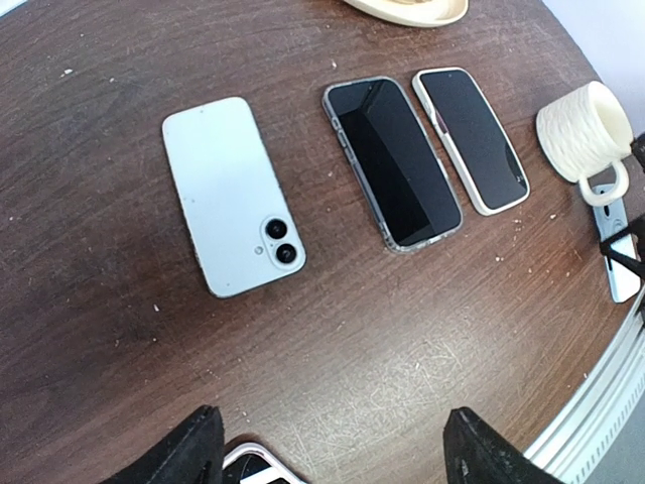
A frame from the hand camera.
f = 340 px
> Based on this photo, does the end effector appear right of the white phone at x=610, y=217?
No
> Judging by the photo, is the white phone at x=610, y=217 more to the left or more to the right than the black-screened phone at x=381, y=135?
Right
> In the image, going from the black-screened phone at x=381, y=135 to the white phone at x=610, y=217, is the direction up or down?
Down
